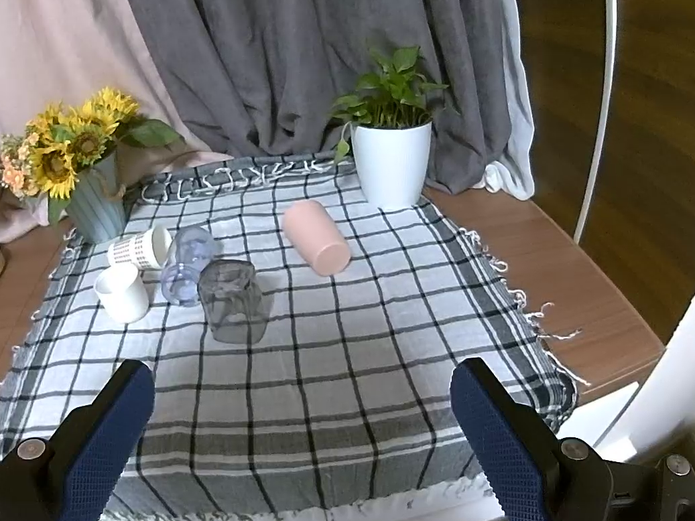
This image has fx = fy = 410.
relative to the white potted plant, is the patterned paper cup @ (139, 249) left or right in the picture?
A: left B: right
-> A
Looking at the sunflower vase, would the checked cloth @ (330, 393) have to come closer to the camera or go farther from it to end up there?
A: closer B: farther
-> B
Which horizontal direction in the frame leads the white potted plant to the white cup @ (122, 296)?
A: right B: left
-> B
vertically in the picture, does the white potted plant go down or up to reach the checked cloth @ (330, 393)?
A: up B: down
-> B
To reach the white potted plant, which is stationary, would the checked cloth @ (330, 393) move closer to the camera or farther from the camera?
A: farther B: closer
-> A
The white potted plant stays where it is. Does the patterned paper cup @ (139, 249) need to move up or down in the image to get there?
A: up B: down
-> A
